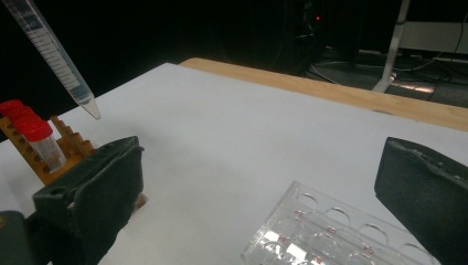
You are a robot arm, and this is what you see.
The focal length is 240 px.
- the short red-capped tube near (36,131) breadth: 0.021 m
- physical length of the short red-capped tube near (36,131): 0.049 m
